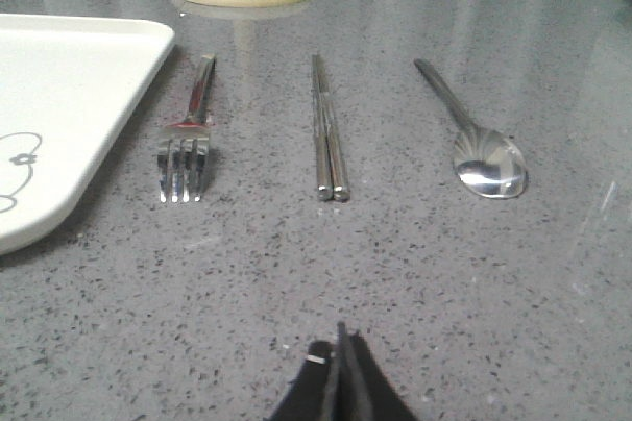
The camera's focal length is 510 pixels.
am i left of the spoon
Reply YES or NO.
YES
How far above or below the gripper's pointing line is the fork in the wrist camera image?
In the wrist view, the vertical jog that puts the tool tip in line with the fork is 29 millimetres up.
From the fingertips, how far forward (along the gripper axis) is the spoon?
Along the gripper's pointing direction, the spoon lies ahead of the fingertips by 172 millimetres.
